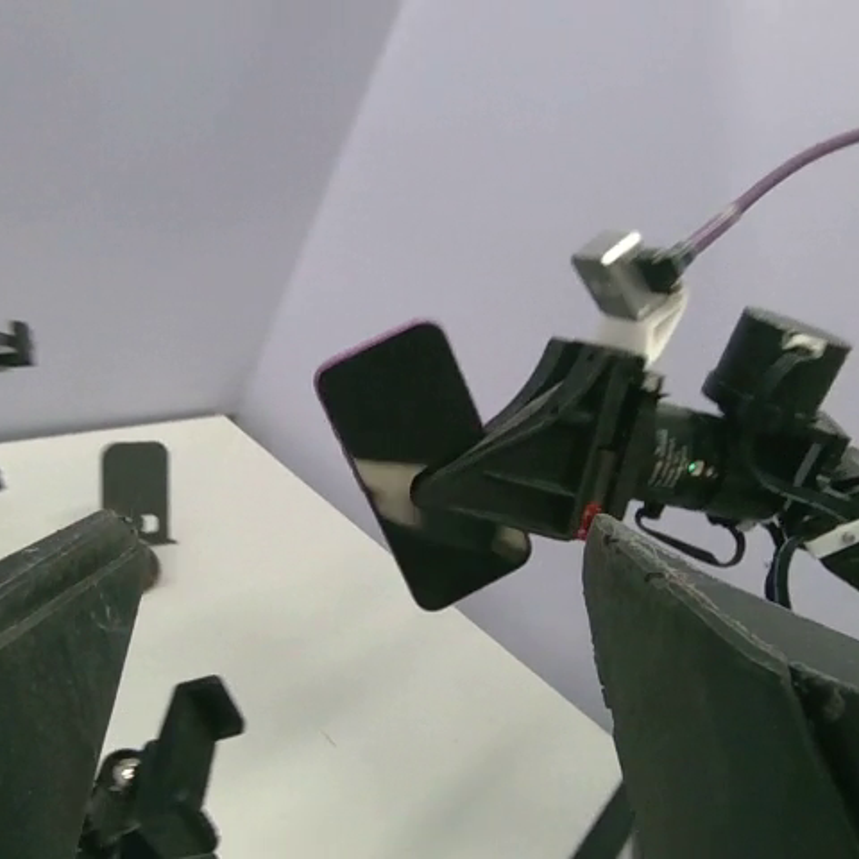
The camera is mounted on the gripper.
- A cursor meant for the phone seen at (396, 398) was placed on the black clamp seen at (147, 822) by mistake. Which direction, as seen in this photo, corrects it: left or right?
= right
- If the image were flipped only top to bottom, which side of the black clamp would the phone be on, right or left?
= right
